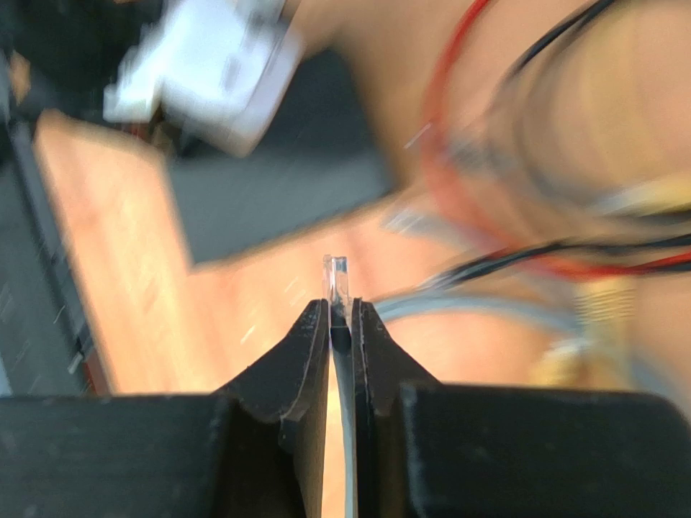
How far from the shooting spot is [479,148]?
27.6 centimetres

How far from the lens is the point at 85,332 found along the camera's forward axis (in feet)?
1.39

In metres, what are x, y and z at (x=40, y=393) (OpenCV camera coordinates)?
(-0.300, 0.132, 0.448)

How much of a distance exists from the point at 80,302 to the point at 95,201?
96 millimetres

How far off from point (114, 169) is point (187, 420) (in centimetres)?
41.7

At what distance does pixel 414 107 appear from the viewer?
0.948 feet

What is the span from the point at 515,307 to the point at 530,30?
158 mm

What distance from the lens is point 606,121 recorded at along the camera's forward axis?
0.817ft

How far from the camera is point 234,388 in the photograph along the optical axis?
0.08 m

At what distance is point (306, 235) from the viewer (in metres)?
0.33

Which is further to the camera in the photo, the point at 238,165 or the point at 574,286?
the point at 238,165

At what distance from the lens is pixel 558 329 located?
26.4 cm

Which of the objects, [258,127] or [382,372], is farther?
[258,127]

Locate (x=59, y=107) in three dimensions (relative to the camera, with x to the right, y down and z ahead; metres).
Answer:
(-0.137, -0.073, 0.218)

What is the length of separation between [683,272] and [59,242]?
0.48 metres

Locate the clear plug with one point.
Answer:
(335, 277)

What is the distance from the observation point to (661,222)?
24.2 cm

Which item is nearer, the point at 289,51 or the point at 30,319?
the point at 289,51
